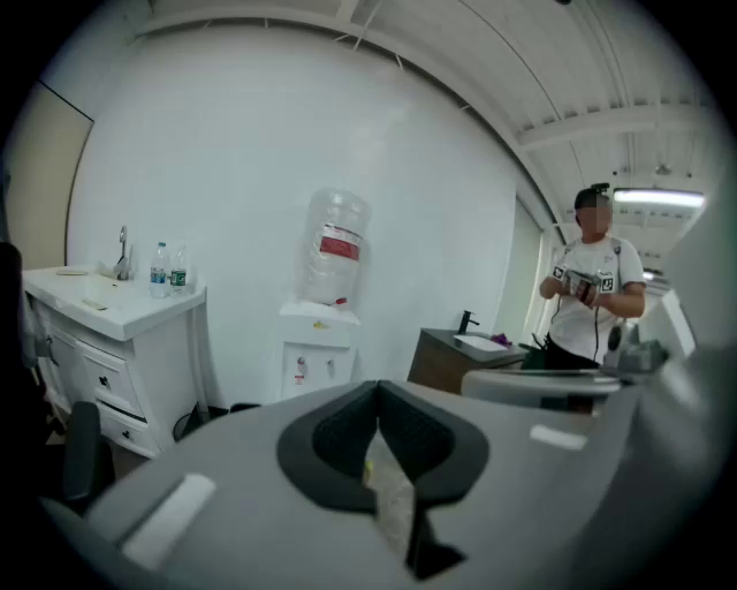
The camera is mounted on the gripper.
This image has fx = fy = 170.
Pixel [219, 390] or pixel [499, 271], farther from camera?
(A) pixel [499, 271]
(B) pixel [219, 390]
(A)
The dispenser at [313, 349] or pixel [395, 392], farther from camera?
(A) the dispenser at [313, 349]
(B) pixel [395, 392]
(A)
Pixel [382, 193] or pixel [317, 194], farther from camera?
(A) pixel [317, 194]
(B) pixel [382, 193]
(B)
Pixel [405, 378] or pixel [461, 345], farther from camera?
(A) pixel [405, 378]
(B) pixel [461, 345]
(A)
